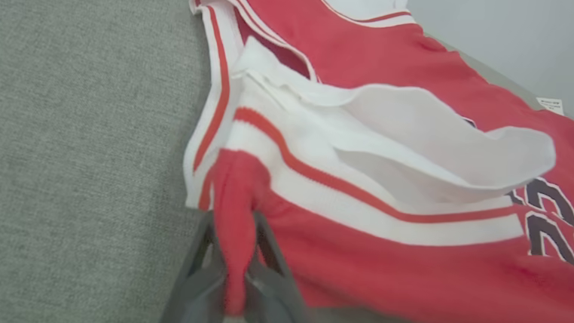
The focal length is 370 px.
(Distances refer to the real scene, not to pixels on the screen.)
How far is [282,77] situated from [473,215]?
0.317 ft

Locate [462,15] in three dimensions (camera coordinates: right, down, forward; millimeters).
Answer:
(297, -248, 720)

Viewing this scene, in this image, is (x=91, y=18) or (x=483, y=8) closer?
(x=91, y=18)

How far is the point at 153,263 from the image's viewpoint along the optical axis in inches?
4.78

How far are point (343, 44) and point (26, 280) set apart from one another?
24.6 cm

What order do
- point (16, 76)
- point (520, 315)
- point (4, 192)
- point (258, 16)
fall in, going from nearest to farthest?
point (4, 192)
point (16, 76)
point (520, 315)
point (258, 16)

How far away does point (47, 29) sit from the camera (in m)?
0.157

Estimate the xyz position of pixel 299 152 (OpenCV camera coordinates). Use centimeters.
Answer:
(0.4, -0.3, 13.6)

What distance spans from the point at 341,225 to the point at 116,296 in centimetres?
8.1

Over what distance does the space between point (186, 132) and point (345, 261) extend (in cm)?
8.7

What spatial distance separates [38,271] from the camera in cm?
10.1

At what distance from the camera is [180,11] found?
0.703 ft

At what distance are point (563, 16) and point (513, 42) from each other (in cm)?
8.3

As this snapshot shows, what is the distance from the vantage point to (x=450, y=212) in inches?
6.23

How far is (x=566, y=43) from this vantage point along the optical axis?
778 millimetres

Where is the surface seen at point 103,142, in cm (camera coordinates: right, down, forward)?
(-7.3, -0.8, 13.9)

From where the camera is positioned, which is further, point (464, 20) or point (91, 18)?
point (464, 20)

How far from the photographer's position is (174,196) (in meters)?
0.140

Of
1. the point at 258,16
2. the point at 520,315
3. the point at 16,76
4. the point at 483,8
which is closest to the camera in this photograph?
the point at 16,76

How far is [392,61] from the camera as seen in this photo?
29.9 centimetres

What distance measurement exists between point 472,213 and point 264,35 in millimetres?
142

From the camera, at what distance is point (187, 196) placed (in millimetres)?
135

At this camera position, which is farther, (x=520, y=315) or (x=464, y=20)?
(x=464, y=20)
